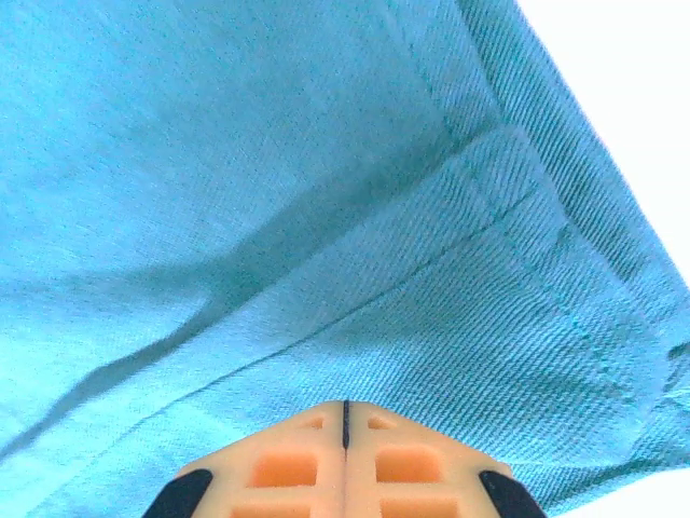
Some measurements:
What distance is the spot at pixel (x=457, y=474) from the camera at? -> It's roughly 6.2 cm from the lens.
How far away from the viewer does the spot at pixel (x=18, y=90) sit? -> Estimated at 11.6 cm.
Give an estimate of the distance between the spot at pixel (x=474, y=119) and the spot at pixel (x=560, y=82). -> I get 2.0 cm.
